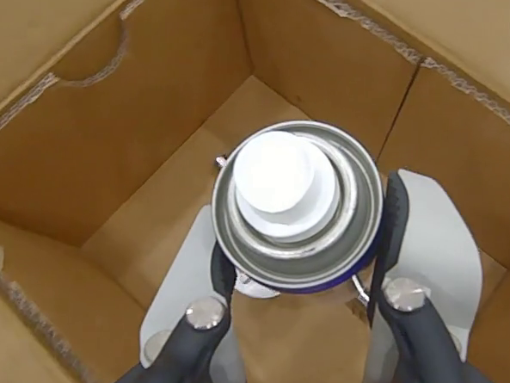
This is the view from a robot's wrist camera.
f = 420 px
Operator: Does the spray can at x=296, y=216 fit in 3 cm of space side to side? True or false?
Robot: false
